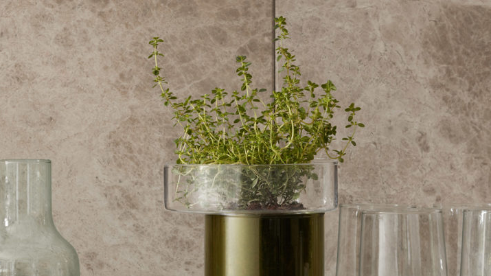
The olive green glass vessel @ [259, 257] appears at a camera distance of 97.0 cm.
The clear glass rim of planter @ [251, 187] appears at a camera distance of 96.5 cm.
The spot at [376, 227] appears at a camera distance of 97.7 cm.
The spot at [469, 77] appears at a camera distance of 112.6 cm.
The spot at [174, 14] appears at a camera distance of 113.0 cm.
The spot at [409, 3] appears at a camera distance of 112.6 cm.
